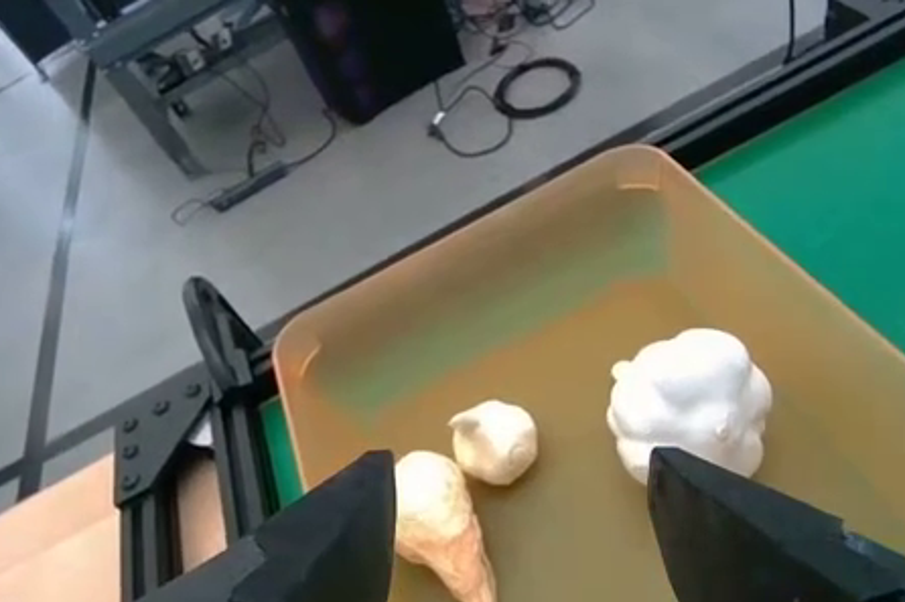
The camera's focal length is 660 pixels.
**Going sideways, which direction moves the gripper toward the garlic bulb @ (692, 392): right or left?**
right

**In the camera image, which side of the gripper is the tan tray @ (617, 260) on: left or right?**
right

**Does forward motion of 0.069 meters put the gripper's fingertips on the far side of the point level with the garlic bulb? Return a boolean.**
false

